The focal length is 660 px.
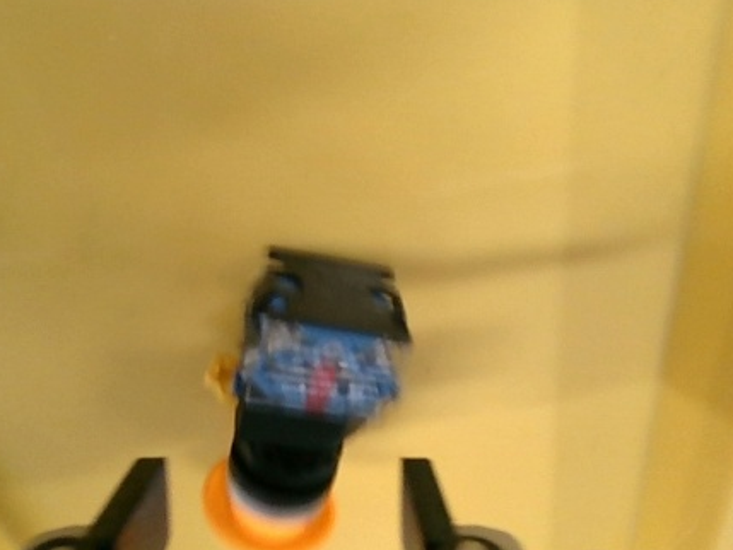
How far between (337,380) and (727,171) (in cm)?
10.3

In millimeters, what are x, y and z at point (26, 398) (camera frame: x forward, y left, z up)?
(181, 97, -35)

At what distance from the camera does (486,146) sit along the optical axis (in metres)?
0.153

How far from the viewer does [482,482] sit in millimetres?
226

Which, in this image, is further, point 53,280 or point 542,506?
point 542,506

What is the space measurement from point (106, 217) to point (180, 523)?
12.1 cm

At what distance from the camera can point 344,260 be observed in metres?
0.167

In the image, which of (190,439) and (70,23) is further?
(190,439)

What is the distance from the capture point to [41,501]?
207 mm

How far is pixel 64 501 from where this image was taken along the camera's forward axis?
0.684 ft

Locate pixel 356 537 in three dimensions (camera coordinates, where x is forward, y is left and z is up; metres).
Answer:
(0.238, 0.004, -0.094)

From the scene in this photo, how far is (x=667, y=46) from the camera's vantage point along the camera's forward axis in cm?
14.4

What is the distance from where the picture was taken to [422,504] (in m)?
0.136

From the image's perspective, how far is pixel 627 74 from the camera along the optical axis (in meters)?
0.147

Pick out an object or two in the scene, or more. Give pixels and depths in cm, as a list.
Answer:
- orange-yellow capped button [275, 532]: 17.3 cm
- yellow tray [17, 111]: 13.5 cm

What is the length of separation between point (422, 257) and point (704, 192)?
6.9cm

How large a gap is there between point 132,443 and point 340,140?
0.377 ft

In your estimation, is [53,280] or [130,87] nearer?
[130,87]
